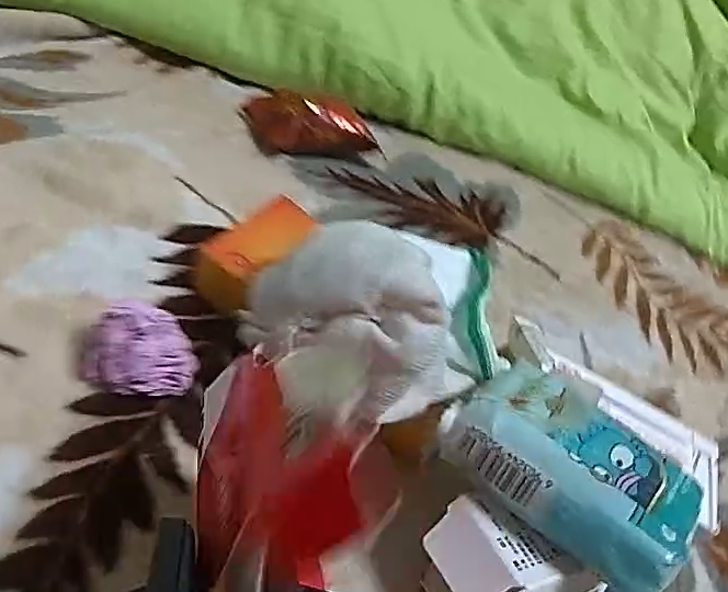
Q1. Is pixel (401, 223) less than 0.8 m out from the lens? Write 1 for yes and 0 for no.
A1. 1

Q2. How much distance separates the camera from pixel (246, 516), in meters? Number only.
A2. 0.099

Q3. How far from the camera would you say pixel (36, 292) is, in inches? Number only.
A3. 7.7

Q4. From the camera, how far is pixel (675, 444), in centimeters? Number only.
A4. 27.0

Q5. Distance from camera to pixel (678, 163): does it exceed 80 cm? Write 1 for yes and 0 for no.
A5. 0

